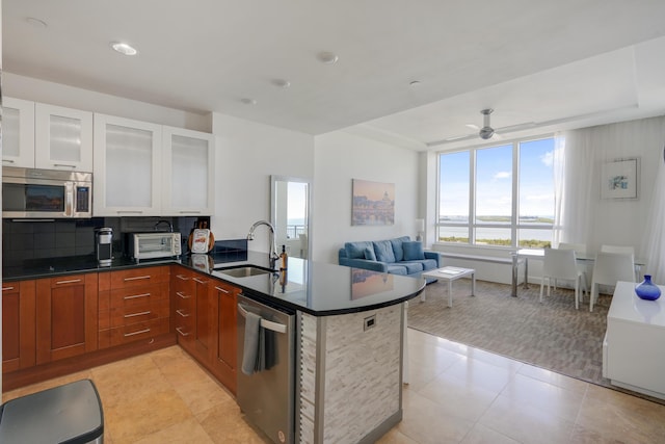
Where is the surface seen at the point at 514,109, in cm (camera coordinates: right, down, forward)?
(273, -168, 470)

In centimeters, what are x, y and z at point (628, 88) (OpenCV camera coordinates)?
(369, -166, 391)

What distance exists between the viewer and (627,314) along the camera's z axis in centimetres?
264

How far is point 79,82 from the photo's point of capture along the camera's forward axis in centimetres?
300

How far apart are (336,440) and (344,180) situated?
447 cm

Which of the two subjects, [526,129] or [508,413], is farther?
[526,129]

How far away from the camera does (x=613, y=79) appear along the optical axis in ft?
12.0

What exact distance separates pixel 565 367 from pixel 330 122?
12.0ft

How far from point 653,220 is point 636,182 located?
2.23 ft

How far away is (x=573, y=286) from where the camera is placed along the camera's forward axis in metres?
5.71

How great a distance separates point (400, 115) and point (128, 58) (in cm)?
376

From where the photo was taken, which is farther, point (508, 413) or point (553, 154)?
point (553, 154)

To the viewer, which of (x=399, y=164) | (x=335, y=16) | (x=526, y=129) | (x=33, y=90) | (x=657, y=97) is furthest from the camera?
(x=399, y=164)

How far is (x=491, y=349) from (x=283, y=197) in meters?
3.16

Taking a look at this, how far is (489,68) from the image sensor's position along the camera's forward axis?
258 centimetres

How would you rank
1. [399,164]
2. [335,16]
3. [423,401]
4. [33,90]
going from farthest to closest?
[399,164] > [33,90] > [423,401] > [335,16]

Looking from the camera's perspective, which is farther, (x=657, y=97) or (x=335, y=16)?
(x=657, y=97)

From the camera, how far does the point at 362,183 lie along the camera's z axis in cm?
606

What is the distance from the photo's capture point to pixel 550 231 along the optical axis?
6105mm

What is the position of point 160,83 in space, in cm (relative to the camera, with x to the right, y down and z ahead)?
(-164, -132, 299)

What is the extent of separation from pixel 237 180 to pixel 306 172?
114 cm

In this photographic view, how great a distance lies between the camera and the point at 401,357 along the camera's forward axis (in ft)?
6.90

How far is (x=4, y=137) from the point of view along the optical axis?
2535 mm
